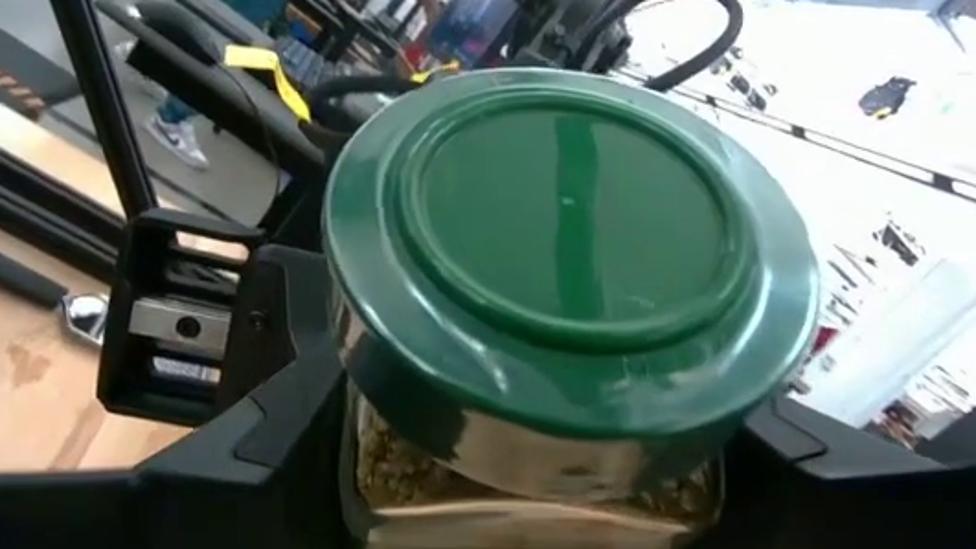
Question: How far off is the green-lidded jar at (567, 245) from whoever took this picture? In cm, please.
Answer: It's 6.2 centimetres away.

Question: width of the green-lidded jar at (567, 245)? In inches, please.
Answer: roughly 2.0 inches

